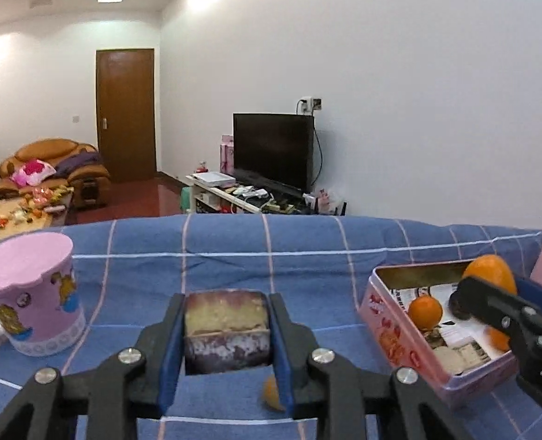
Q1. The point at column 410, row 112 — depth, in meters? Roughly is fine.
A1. I'd say 1.17 meters.

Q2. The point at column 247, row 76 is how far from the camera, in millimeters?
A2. The camera is 2081 millimeters from the point at column 247, row 76.

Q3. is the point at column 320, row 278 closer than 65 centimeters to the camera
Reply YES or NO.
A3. YES.

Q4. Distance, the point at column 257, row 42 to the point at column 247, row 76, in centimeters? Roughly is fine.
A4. Looks like 30 centimeters.

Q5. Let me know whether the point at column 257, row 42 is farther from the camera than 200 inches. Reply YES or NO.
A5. NO.

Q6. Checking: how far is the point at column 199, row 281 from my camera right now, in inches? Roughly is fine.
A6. I'd say 11 inches.

